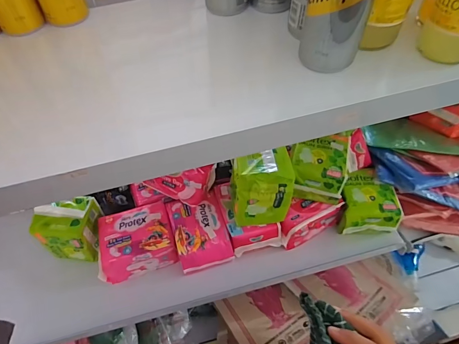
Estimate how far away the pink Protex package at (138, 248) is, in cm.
58.4
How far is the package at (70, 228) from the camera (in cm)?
59.0
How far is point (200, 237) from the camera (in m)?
0.554
